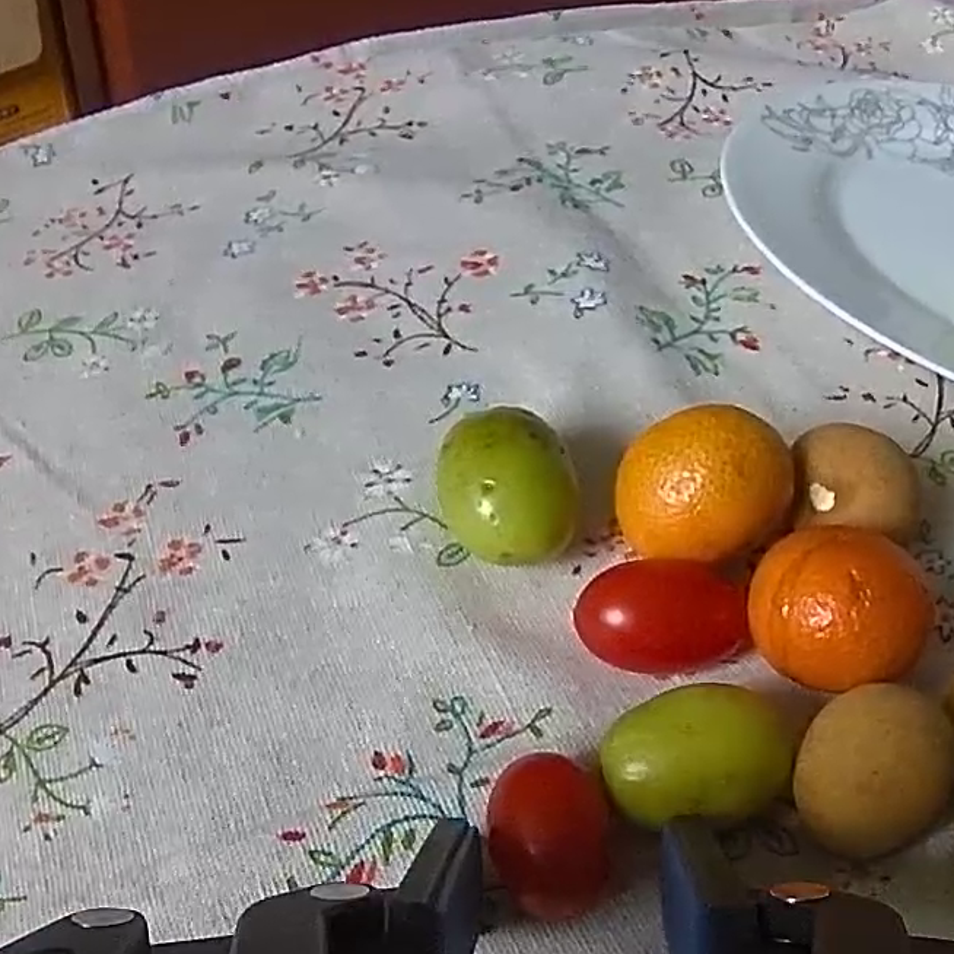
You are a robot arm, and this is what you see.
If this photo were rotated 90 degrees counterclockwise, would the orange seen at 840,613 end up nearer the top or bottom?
Top.
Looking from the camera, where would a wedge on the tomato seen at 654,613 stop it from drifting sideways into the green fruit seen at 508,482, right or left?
Left.
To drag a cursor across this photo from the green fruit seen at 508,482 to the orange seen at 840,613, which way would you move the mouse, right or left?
Right.
